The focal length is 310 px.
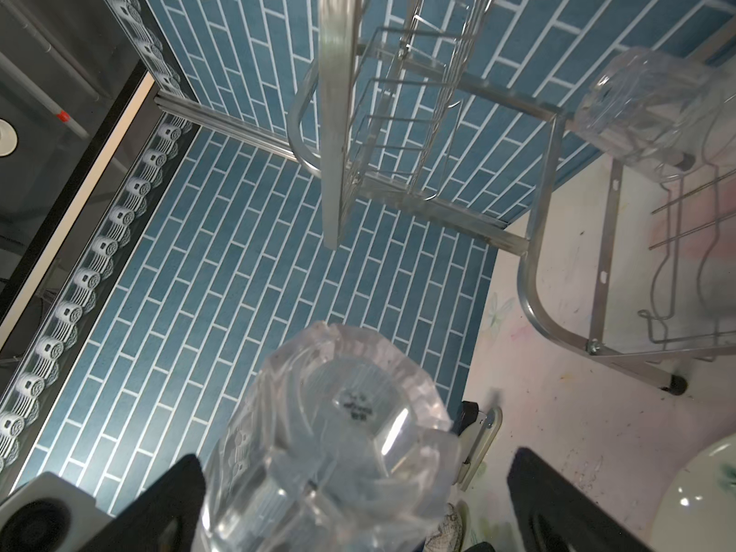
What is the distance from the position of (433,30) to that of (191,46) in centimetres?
49.7

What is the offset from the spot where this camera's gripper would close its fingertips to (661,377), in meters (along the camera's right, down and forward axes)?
(0.259, 0.028, 0.187)

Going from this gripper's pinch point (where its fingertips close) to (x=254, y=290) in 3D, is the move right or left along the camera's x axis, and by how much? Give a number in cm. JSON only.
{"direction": "left", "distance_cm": 26.7}

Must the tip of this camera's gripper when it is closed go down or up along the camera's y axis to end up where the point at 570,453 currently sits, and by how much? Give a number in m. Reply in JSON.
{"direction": "down", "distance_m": 0.137}

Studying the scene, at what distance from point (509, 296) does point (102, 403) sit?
0.883m

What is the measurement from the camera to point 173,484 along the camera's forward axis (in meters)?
0.079

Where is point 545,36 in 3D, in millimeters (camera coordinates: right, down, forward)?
(229, -292, 430)

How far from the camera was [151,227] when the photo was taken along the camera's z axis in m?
0.735

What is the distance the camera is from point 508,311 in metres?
0.620

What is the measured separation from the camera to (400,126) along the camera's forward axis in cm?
64.7

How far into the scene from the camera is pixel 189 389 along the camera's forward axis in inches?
25.88

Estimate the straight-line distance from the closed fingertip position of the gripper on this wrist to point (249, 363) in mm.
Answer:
664

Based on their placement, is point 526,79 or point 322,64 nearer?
point 322,64

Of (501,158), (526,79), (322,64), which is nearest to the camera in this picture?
(322,64)

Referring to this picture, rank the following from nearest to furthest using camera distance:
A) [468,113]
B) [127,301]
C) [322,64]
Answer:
[322,64] → [468,113] → [127,301]

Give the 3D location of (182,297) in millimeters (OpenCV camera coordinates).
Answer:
(-435, 50, 703)

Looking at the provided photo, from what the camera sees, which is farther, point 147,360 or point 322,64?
point 147,360

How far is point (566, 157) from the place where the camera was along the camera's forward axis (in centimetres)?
59.1

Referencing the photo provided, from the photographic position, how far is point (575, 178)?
1.855ft

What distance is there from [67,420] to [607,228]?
3.208ft

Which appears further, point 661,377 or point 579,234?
point 579,234

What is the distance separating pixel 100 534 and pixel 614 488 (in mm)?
401

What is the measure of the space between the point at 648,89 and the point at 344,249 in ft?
1.945

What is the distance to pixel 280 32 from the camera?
21.37 inches

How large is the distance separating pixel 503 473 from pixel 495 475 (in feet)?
0.072

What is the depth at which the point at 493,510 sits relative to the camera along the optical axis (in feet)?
1.473

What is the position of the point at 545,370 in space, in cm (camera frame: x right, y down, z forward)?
(25.3, 12.8, 45.6)
